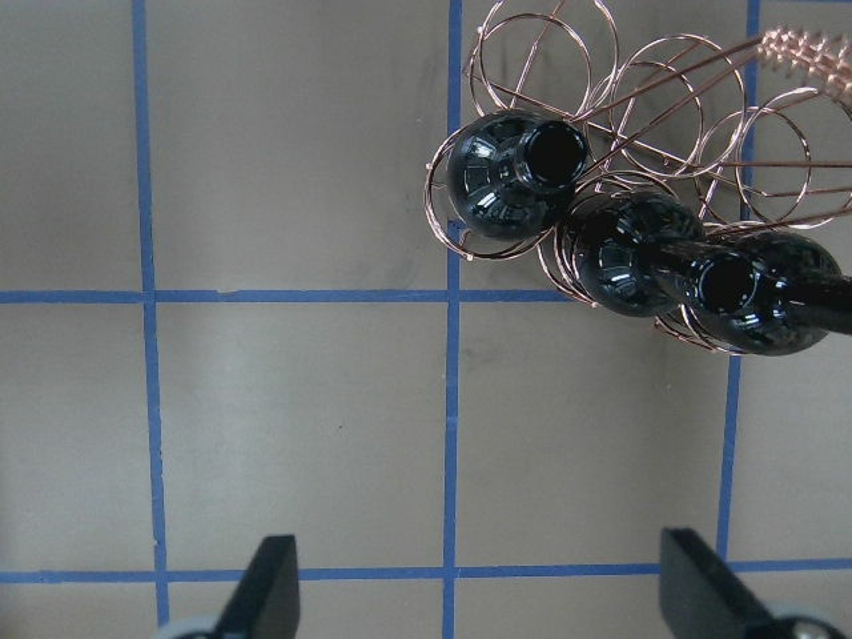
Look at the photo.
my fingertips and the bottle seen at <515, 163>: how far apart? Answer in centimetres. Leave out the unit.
15.3
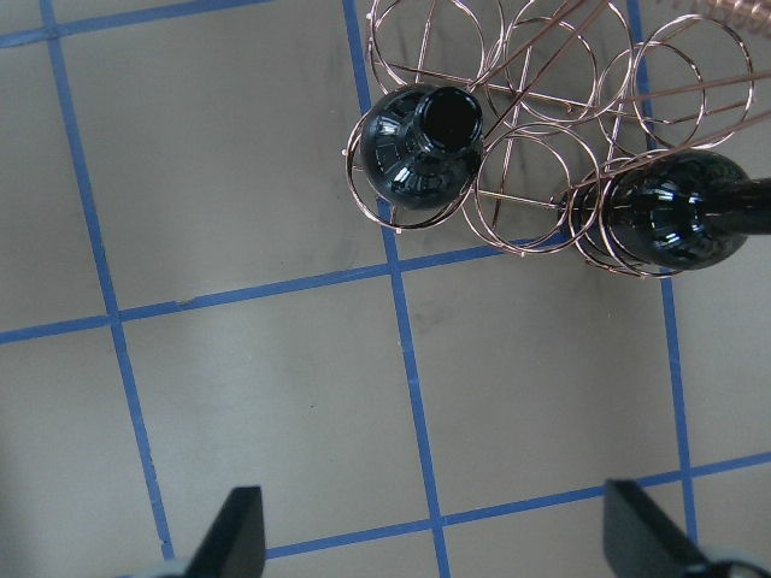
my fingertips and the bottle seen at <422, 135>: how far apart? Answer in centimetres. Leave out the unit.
13.7
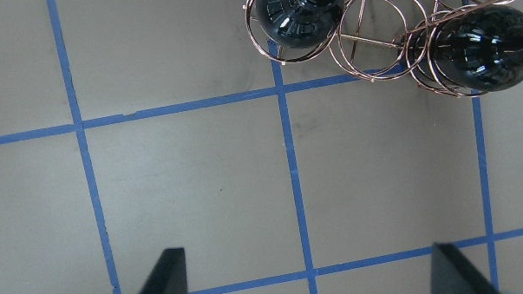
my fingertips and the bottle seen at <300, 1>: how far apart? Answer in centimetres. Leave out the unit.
13.6
